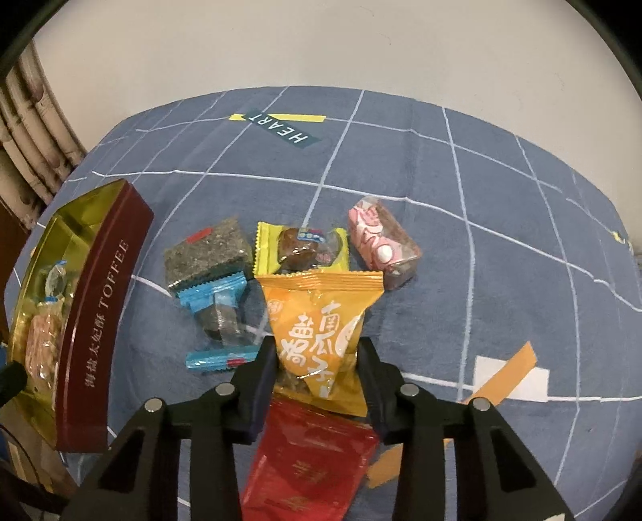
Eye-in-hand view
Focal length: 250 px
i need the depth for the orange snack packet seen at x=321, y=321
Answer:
Approx. 4.3in
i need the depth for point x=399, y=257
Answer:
Approx. 4.8in
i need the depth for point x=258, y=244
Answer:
Approx. 5.9in
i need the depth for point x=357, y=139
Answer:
Approx. 8.9in
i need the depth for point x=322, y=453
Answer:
Approx. 3.8in
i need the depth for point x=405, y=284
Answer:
Approx. 5.8in
